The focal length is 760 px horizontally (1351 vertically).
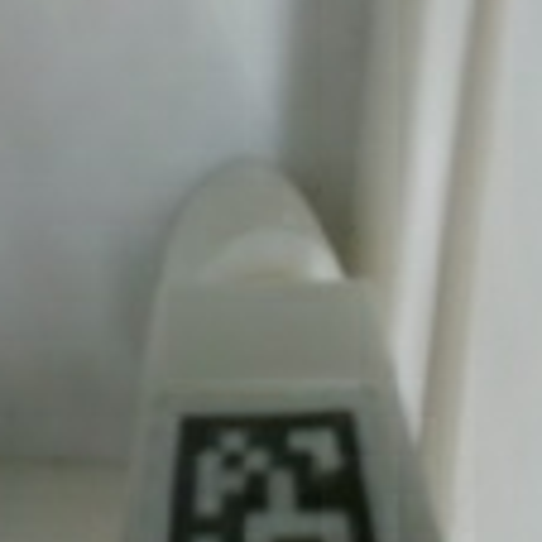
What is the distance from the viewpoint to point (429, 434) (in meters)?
0.13

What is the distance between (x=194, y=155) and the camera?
0.451 feet

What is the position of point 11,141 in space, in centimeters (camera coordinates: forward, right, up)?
(13.1, -4.6, 1.3)

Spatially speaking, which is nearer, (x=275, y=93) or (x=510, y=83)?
(x=510, y=83)

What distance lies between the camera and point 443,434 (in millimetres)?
127

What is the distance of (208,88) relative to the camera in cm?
13.6

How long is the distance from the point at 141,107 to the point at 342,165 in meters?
0.04

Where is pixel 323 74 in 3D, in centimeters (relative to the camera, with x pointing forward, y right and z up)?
(13.9, 1.0, 2.0)

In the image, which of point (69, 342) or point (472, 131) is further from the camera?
point (69, 342)

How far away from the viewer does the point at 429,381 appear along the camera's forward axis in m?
0.12

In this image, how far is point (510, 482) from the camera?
13.1 cm

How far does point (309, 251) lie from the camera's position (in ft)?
0.39

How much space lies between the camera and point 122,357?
0.14m

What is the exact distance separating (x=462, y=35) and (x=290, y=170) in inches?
1.46

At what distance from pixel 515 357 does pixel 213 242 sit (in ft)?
0.16

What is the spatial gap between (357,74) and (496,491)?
48 mm

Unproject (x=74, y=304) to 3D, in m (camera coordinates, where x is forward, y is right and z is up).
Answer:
(0.138, -0.036, -0.003)

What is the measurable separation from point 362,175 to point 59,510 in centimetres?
6.5

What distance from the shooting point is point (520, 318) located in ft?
0.41

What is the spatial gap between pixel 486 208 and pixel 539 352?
0.02m
